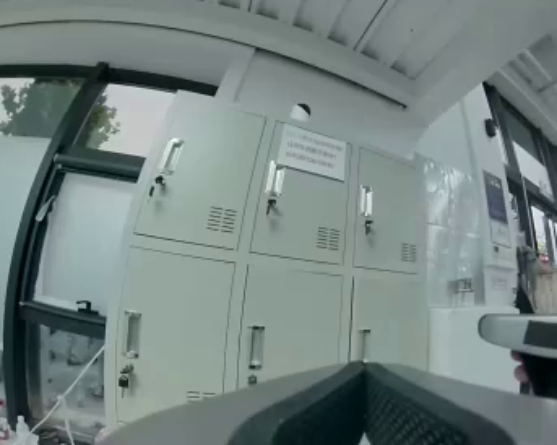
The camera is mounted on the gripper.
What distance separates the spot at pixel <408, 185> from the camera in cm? That's 81.1cm.
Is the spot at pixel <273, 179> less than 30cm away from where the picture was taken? no
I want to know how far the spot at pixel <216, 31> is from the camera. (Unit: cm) I'd estimate 137.7cm.
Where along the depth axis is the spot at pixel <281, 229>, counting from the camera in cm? 68.4cm.
